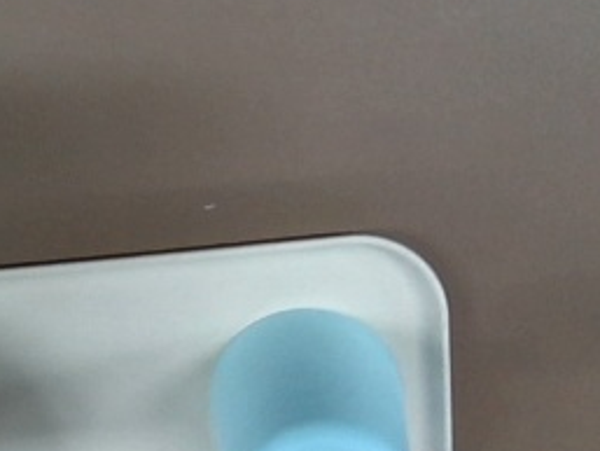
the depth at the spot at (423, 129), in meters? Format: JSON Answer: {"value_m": 0.33}
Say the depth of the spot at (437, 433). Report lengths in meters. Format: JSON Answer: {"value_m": 0.36}
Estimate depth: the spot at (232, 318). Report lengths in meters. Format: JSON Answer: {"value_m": 0.34}
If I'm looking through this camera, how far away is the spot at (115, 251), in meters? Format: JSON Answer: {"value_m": 0.34}
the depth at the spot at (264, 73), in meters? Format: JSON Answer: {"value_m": 0.32}
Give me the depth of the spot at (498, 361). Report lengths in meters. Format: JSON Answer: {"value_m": 0.36}
